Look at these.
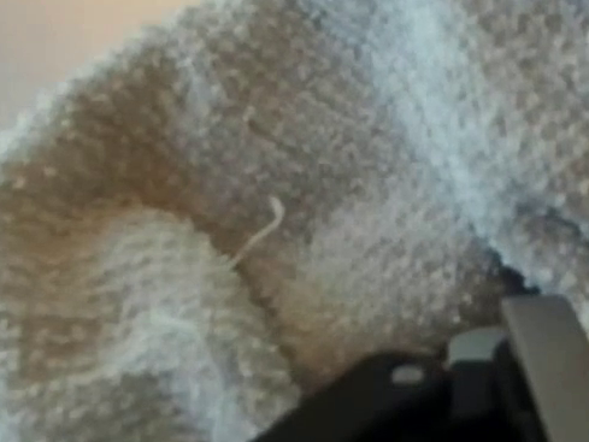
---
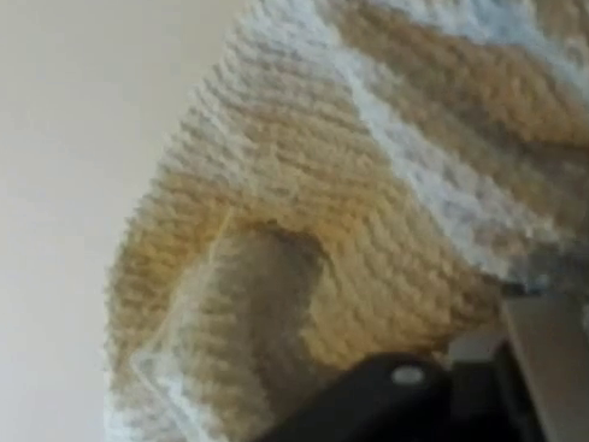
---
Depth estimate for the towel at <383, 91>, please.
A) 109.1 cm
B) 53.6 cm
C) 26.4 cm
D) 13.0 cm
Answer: D)
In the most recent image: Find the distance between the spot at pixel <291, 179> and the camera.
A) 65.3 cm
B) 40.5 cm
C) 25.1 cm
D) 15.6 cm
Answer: D)
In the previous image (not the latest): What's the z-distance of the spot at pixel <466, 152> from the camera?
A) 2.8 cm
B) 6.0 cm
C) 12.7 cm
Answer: C)
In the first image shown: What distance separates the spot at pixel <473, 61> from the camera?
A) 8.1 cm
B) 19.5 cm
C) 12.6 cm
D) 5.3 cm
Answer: C)
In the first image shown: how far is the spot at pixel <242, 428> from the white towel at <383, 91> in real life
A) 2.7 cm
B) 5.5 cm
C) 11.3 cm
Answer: B)
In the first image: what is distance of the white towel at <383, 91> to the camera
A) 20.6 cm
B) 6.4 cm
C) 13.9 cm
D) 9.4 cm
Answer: C)
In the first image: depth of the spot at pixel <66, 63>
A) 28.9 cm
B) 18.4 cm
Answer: B)
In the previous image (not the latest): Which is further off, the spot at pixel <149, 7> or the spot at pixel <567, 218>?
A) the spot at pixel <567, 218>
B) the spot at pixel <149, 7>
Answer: B)
